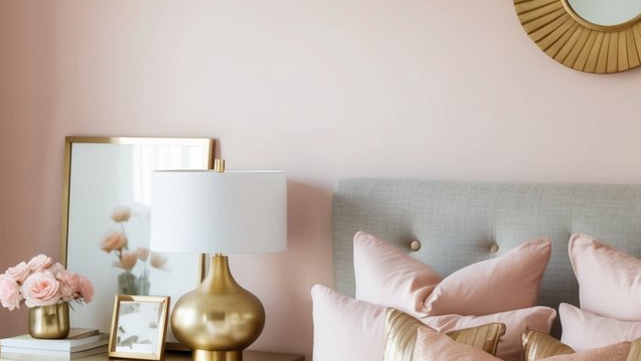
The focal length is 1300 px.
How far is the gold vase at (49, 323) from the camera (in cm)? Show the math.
Edge pixels: (28, 320), (70, 320)
Physical span ≈ 12.3 cm
Span in pixels = 70 - 28 = 42 px
Depth = focal length * physical span / span in pixels = 1300 * 12.3 / 42 = 380.7 cm
